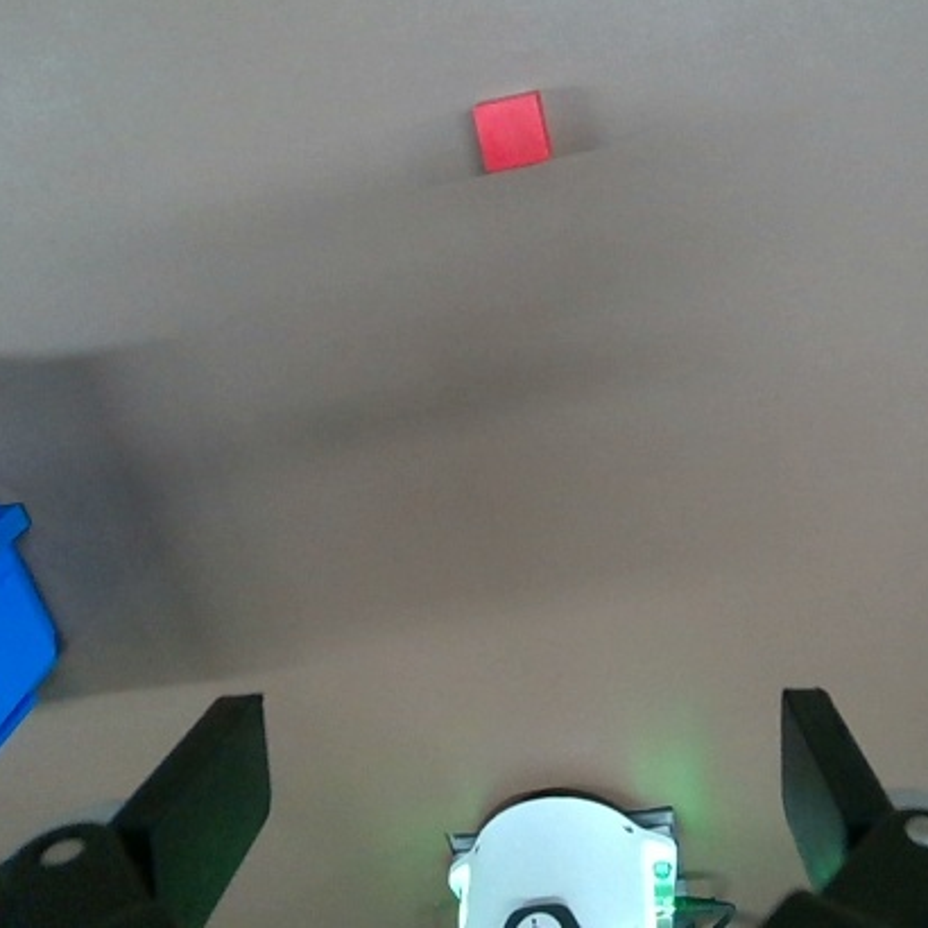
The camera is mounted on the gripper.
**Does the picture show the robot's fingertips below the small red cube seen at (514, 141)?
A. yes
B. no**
A

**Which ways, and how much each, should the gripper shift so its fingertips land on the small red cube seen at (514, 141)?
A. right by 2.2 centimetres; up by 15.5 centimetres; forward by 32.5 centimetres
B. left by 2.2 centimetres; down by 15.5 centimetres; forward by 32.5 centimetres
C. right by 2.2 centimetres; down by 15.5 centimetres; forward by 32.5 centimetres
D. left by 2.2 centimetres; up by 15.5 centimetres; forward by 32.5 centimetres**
D

